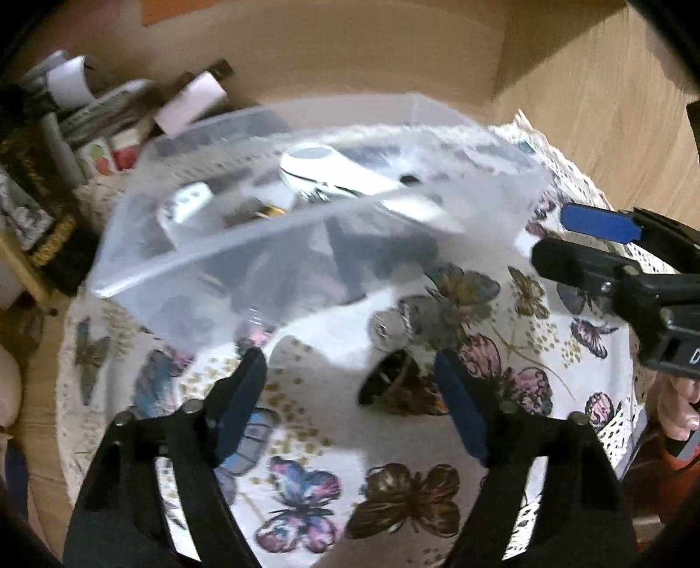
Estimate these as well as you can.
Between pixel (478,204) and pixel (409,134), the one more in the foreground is pixel (478,204).
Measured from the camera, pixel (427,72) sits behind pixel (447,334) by 15 cm.
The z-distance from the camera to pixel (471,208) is 13 cm.
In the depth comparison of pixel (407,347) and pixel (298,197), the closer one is pixel (407,347).
